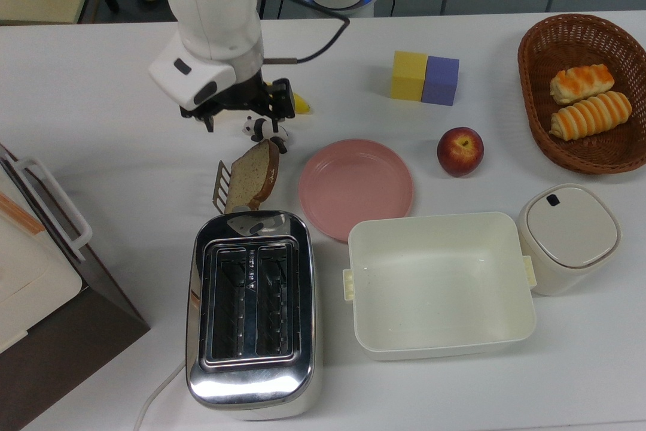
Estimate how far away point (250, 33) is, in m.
0.568
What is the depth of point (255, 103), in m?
0.712
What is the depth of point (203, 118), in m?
0.738
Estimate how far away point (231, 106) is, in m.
0.720
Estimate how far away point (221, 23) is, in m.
0.521
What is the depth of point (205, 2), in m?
0.494
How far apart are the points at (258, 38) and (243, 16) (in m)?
0.057
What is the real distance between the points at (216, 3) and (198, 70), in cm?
10.2
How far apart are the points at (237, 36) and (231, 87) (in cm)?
9.1
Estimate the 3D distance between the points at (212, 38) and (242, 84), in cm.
9.7
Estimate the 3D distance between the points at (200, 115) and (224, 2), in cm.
26.0
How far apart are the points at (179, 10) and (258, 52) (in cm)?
10.7
